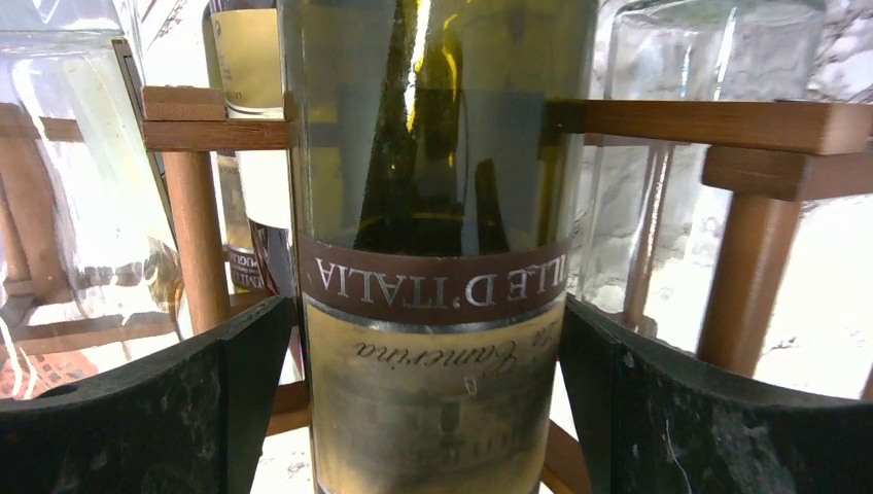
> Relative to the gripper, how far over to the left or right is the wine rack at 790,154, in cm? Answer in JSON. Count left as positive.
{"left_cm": -7.0}
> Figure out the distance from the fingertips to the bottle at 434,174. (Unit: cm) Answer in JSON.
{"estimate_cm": 7.2}
